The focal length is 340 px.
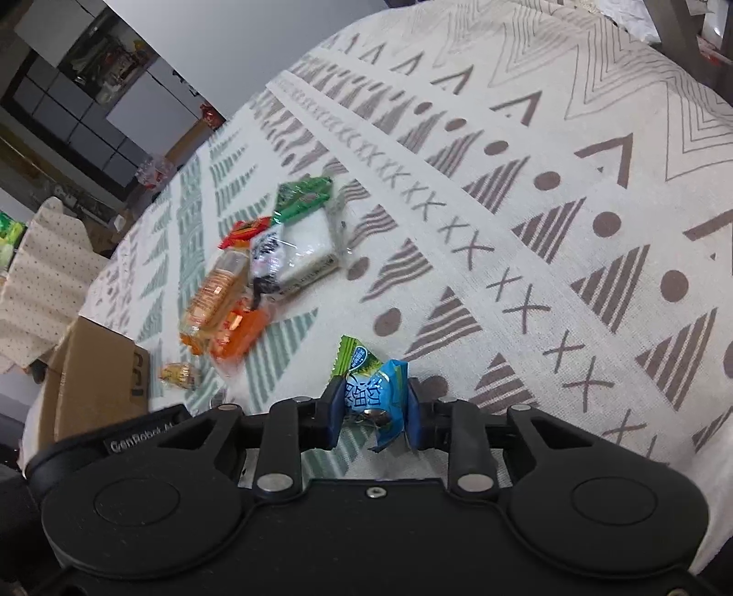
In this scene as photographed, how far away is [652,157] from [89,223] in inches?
103.48

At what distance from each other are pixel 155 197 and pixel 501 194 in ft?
7.26

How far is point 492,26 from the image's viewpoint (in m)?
0.24

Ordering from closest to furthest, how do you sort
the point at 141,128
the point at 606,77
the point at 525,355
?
the point at 525,355 → the point at 606,77 → the point at 141,128

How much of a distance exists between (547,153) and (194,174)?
53.8 centimetres

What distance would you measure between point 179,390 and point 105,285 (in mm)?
502

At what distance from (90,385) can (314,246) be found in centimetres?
24.8

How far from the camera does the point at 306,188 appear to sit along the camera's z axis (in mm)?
248

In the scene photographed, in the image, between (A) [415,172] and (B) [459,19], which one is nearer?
(A) [415,172]

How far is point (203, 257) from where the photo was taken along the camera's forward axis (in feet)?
1.12

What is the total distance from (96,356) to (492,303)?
339 mm

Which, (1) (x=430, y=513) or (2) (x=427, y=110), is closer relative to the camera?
(1) (x=430, y=513)

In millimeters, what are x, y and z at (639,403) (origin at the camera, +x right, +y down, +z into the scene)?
(108, 42, 105)

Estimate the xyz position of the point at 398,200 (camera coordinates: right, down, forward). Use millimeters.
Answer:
(15, -69, 225)

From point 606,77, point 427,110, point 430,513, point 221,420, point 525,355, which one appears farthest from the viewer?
point 427,110

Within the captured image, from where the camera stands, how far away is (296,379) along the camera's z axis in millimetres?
202

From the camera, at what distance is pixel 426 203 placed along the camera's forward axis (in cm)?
21.1

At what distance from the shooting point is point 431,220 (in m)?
0.20

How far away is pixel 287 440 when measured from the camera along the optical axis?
0.07 meters

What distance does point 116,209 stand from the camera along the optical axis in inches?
101.82

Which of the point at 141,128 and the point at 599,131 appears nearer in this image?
the point at 599,131

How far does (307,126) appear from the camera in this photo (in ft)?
1.14

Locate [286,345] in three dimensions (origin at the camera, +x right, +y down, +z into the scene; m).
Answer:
(-0.059, 0.029, 0.219)
